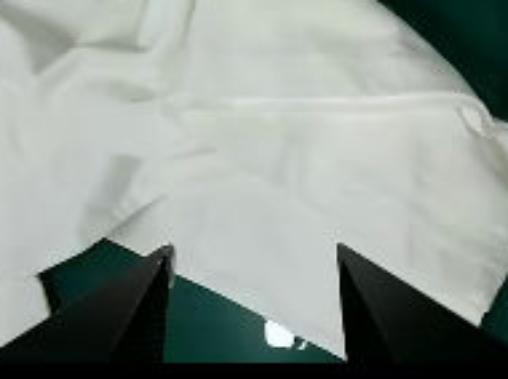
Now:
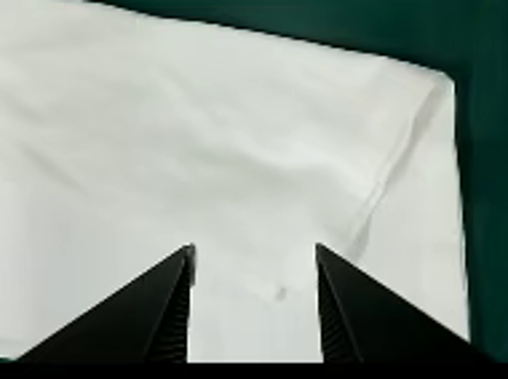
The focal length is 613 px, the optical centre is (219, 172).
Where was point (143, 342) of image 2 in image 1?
on the gripper
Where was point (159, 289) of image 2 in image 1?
on the gripper
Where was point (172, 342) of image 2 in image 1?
on the gripper
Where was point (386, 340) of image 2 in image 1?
on the gripper
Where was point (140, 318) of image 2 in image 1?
on the gripper
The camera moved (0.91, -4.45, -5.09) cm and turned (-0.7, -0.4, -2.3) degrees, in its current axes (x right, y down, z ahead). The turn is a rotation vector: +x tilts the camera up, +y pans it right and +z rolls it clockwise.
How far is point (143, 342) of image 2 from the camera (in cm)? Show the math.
Match in image 1: it moves with the camera, so can't triangulate
Estimated depth ≈ 11.2 cm
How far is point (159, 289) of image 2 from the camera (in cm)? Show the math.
Match in image 1: it moves with the camera, so can't triangulate
Estimated depth ≈ 13.4 cm
